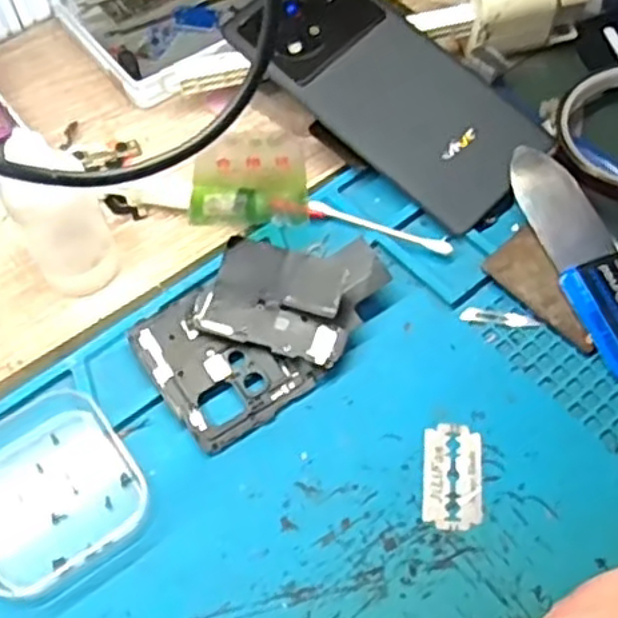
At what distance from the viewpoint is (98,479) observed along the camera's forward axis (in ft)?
1.03

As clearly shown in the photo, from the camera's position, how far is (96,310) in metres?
0.37

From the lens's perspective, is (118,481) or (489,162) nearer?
(118,481)

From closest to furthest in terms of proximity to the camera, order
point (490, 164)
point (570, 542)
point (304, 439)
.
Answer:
point (570, 542), point (304, 439), point (490, 164)

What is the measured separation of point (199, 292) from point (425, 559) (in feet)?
0.47

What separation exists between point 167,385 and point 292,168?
0.12m

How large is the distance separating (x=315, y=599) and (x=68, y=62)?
1.064ft

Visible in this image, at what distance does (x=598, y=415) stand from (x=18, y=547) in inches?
9.00

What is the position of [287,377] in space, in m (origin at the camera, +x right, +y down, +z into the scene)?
(-0.008, 0.028, 0.334)

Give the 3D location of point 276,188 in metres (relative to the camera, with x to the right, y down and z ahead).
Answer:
(-0.014, -0.056, 0.379)

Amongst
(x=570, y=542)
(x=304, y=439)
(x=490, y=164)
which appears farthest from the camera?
(x=490, y=164)

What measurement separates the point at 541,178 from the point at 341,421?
150 mm

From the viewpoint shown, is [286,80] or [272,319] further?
[286,80]

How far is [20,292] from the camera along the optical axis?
37.5 cm

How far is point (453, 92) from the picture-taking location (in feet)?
1.30

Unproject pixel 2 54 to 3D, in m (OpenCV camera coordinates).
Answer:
(-0.171, -0.143, 0.467)

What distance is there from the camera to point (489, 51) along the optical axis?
1.370ft

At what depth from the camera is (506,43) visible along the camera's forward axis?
16.28 inches

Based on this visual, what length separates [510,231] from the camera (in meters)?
0.37

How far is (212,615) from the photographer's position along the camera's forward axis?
11.27 inches

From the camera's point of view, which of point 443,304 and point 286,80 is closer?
point 443,304

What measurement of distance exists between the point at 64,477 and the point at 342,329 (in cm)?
12.3

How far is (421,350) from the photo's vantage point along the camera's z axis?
339mm
